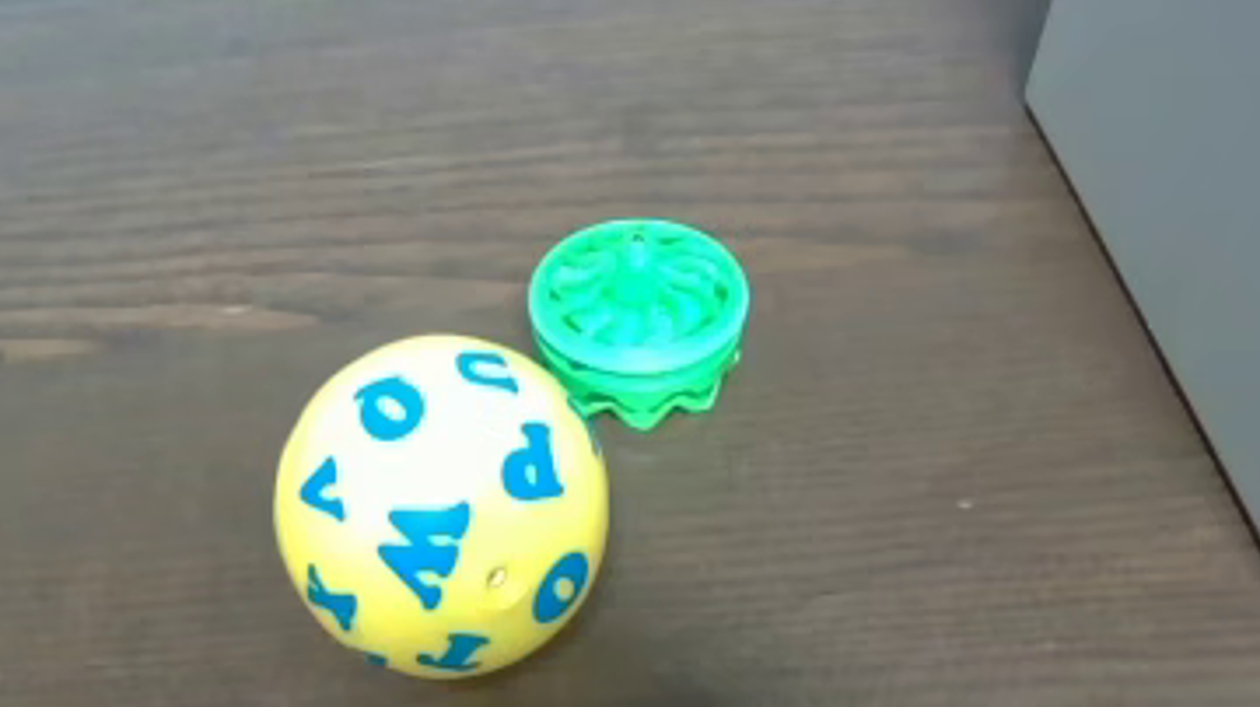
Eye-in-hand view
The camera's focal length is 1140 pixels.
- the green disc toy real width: 0.048 m
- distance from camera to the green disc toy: 0.272 m
